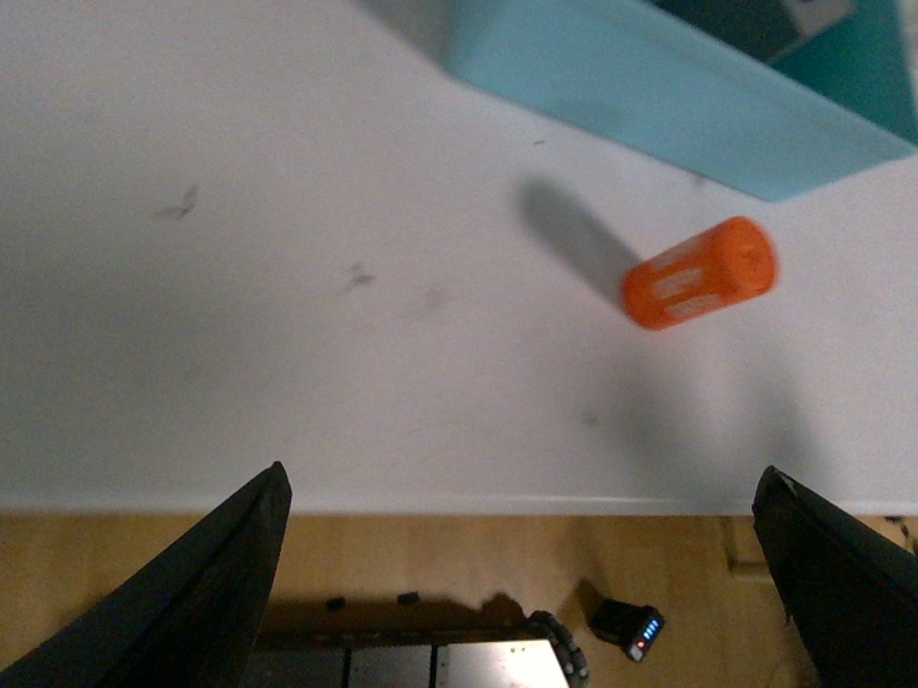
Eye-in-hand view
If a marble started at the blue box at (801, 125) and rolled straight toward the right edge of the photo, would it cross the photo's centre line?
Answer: no
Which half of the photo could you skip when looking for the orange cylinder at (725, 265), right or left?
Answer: left
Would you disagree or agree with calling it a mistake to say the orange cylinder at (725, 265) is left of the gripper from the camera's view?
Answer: agree
